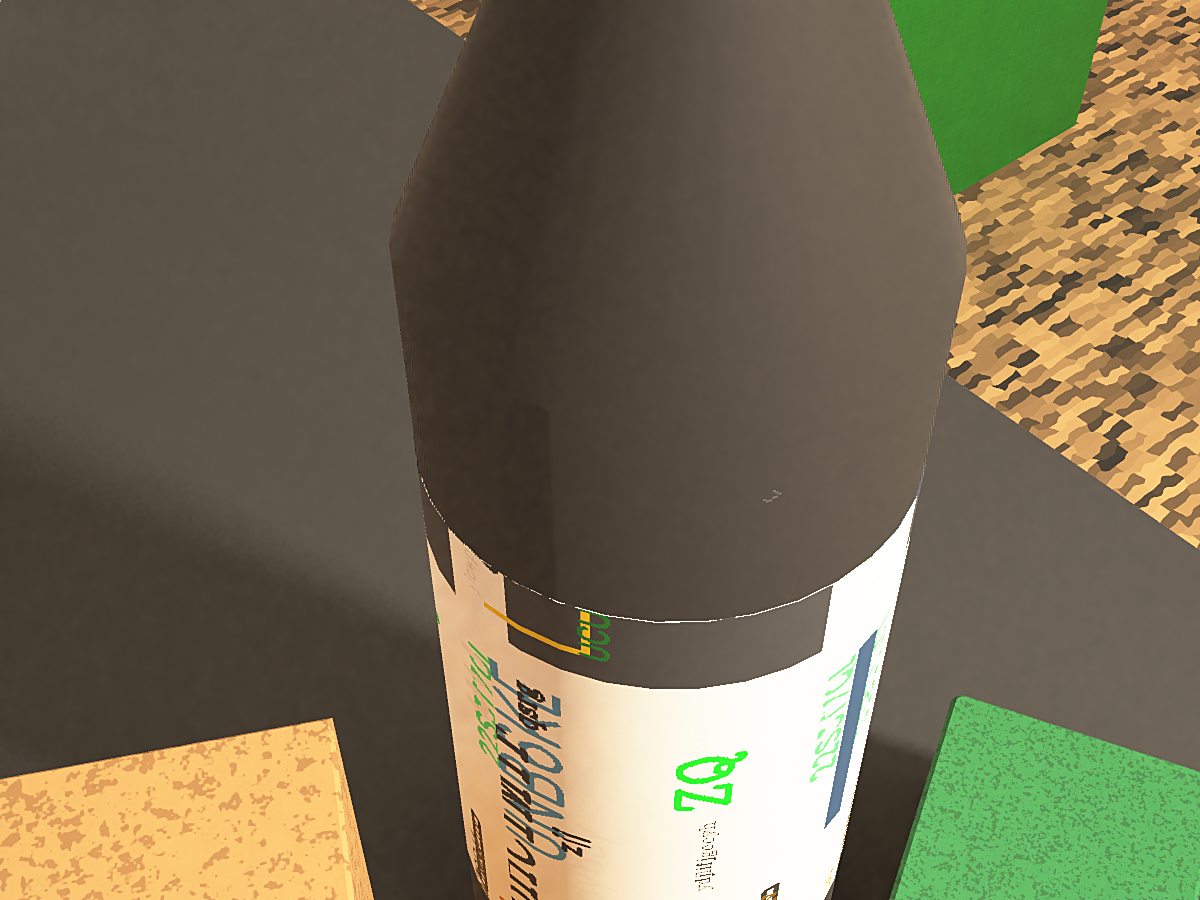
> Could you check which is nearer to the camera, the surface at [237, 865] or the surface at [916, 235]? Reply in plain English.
Between the surface at [237, 865] and the surface at [916, 235], the one closer to the camera is the surface at [916, 235].
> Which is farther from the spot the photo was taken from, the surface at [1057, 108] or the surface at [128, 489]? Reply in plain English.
Comparing how far the surface at [1057, 108] and the surface at [128, 489] are from the camera, the farther is the surface at [1057, 108].
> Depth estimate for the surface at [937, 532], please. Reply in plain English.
From where the picture was taken, the surface at [937, 532] is about 41.1 centimeters away.
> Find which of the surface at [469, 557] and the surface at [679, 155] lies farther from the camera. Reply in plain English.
Measured from the camera, the farther of the surface at [469, 557] and the surface at [679, 155] is the surface at [469, 557].
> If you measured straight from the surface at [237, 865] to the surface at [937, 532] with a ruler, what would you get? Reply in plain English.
The actual distance between the surface at [237, 865] and the surface at [937, 532] is close to 23.3 centimeters.
